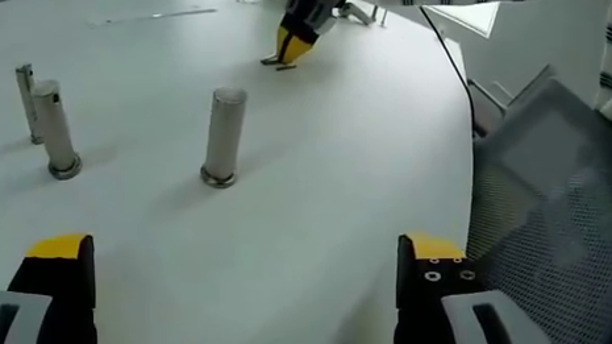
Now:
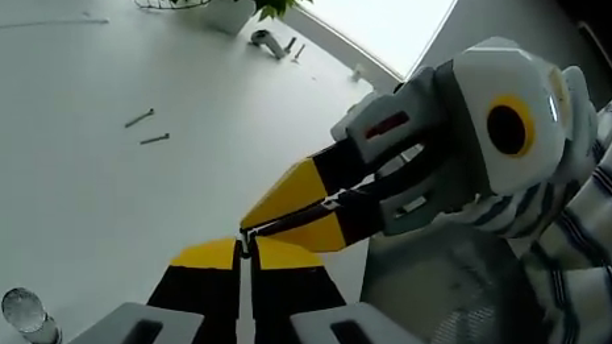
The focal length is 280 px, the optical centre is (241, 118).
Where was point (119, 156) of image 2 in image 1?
[263, 77]
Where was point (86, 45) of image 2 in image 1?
[207, 24]
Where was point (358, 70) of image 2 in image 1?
[441, 30]
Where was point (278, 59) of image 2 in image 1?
[367, 25]
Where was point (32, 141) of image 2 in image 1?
[192, 73]
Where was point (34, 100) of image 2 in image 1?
[183, 53]
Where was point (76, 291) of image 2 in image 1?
[250, 147]
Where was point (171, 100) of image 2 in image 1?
hidden
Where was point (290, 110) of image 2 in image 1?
[387, 54]
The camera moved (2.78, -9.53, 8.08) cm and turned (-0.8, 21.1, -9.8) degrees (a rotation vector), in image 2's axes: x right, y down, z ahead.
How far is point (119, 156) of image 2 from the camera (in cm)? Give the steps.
Same point in image 1: (263, 77)
Lens distortion: too large to triangulate
Depth ≈ 24.2 cm
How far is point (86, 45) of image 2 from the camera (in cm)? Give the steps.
Same point in image 1: (207, 24)
Lens distortion: too large to triangulate
Depth ≈ 36.3 cm
